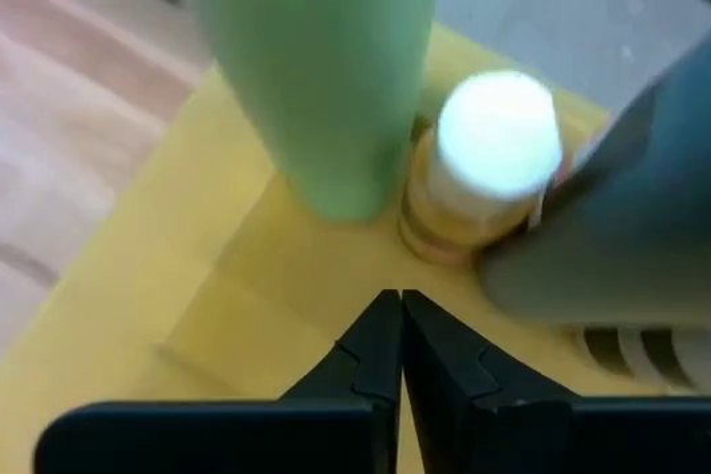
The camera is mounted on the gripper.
Which direction, left or right from the camera's perspective, does the pale green bottle @ (322, 58) travel if someone pushes it directly toward the white cap @ (500, 153)?

right

In which direction, left or right, would the white cap @ (500, 153) travel across the frame if it were taken away from the middle?

right

